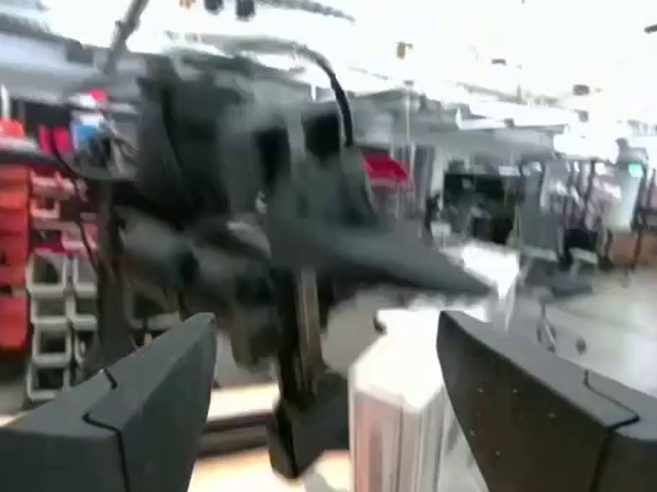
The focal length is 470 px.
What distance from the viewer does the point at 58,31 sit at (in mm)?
4318

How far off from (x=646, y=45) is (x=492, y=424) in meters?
5.484

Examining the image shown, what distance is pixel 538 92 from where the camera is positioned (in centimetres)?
512.0

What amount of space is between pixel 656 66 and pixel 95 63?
17.692 feet

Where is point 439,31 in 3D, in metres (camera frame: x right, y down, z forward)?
(1.027, -2.018, 4.508)

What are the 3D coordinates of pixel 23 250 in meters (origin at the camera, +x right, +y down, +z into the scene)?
(-1.439, 0.021, 2.057)

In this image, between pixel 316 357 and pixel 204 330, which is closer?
pixel 204 330

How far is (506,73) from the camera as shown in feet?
16.391

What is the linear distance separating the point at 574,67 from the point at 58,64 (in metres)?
5.086

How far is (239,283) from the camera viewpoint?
20.2cm

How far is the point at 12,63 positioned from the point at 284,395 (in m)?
5.315

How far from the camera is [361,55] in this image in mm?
4766

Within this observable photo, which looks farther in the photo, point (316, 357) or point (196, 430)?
point (316, 357)

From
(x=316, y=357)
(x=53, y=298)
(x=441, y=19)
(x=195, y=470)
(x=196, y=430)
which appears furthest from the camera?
(x=441, y=19)

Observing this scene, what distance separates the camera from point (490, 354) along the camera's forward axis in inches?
3.34

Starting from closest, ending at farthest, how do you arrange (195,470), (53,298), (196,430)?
(196,430) → (195,470) → (53,298)

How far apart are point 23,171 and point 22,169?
0.015 m

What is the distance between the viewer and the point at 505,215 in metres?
5.260

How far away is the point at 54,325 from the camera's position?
1.932 m

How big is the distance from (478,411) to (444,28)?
495.5cm

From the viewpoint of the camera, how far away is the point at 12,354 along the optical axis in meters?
2.203

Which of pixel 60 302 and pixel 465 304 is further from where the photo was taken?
pixel 60 302

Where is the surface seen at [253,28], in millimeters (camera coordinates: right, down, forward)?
(-735, -2113, 4477)
